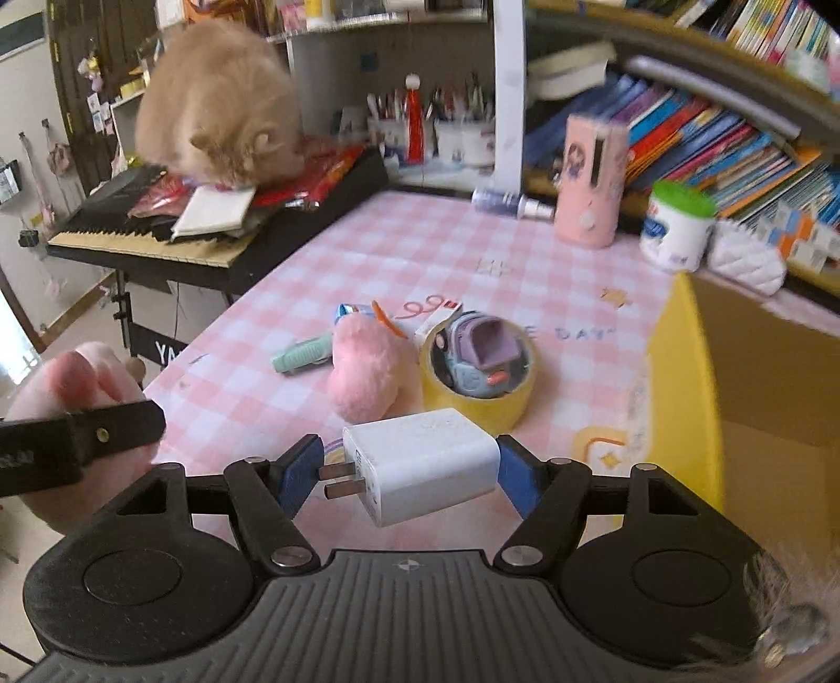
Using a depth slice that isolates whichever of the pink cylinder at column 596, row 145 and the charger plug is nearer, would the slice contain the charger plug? yes
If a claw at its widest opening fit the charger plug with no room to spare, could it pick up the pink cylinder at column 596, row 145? no
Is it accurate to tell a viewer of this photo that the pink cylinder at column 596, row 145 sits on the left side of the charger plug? no
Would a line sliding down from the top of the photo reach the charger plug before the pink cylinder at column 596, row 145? no
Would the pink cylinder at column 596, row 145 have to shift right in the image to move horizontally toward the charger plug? no
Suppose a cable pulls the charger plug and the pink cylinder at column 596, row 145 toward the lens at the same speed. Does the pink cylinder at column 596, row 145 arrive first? no
